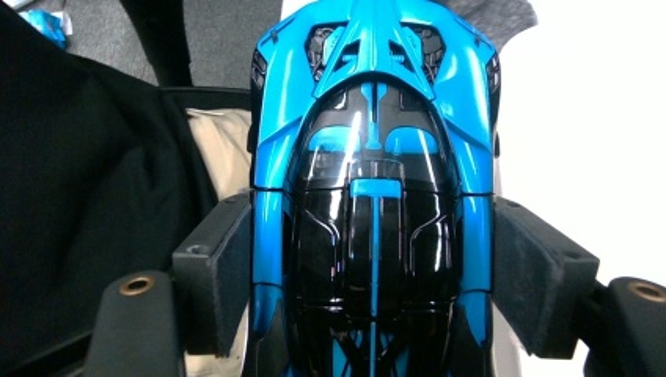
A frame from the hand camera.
Q: Which would the camera see as farther away: the point at (533, 280) or the point at (530, 170)?
A: The point at (530, 170).
Q: Which would the camera see as farther away: the point at (357, 253) or the point at (572, 230)?
A: The point at (572, 230).
Q: Which would the camera see as farther away: the point at (548, 32) or the point at (421, 90)?
A: The point at (548, 32).
Q: Straight-line distance, the point at (533, 280) to the point at (357, 253)?
A: 3.9cm.
Q: The point at (608, 85) — depth?
A: 34.9cm.
Q: How far off is the point at (530, 170) from the point at (421, 90)?
A: 28.4cm.
Q: Could you work out the distance between the point at (572, 230) and the point at (548, 32)?
A: 21.4cm.
